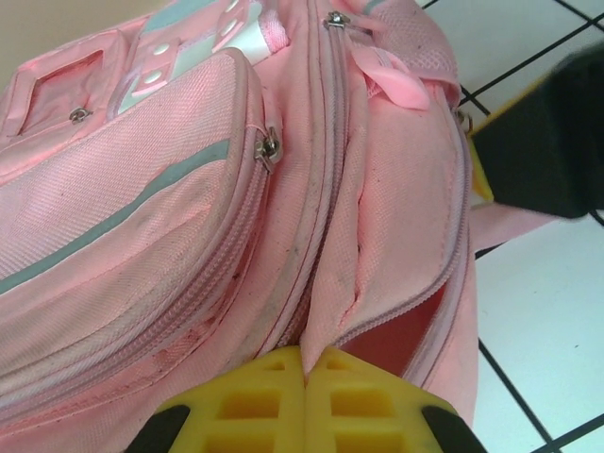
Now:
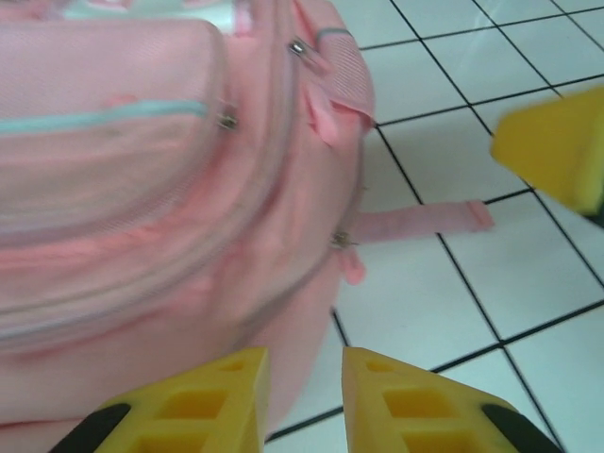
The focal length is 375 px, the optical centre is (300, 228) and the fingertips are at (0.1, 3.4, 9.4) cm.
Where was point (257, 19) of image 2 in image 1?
[289, 22]
